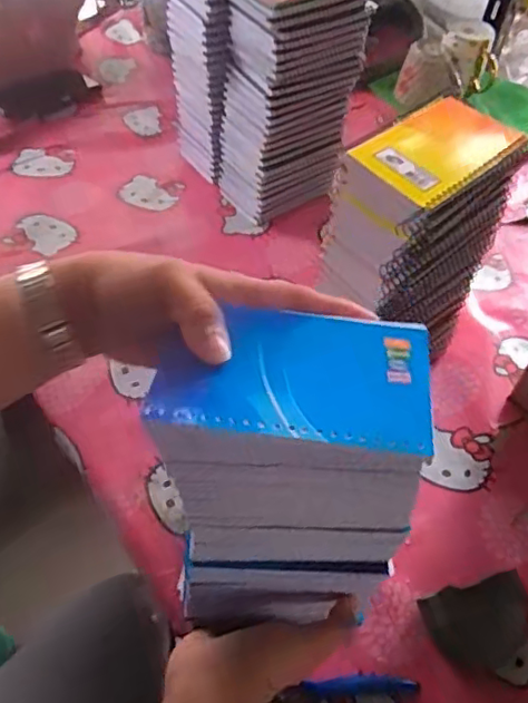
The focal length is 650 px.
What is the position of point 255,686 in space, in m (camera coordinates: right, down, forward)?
(-0.005, 0.204, 0.404)

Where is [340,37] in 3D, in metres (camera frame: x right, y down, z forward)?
(0.083, -0.343, 0.697)

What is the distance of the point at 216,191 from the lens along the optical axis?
88.0 centimetres

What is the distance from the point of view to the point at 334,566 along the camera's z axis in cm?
42.8

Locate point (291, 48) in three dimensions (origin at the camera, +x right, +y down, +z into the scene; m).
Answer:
(0.029, -0.317, 0.670)

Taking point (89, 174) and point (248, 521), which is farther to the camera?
point (89, 174)

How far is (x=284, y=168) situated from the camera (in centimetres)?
80.2

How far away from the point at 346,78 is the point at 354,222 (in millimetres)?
306

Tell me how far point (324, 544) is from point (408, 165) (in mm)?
277

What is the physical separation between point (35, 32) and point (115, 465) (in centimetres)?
66.6

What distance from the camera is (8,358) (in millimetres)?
360

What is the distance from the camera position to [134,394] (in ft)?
2.22

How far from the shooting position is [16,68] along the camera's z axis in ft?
3.04

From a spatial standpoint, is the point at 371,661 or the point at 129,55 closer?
the point at 371,661

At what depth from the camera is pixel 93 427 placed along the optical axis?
2.153 feet

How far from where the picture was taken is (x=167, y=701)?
1.323 ft

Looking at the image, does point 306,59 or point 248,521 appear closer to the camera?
point 248,521

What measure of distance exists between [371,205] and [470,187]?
7.8cm

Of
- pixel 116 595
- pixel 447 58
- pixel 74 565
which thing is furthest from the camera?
pixel 74 565

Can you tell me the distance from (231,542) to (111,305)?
0.17 m

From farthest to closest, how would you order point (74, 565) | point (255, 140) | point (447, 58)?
point (74, 565) → point (447, 58) → point (255, 140)

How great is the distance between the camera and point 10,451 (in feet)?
4.18

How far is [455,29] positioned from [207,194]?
49.8cm
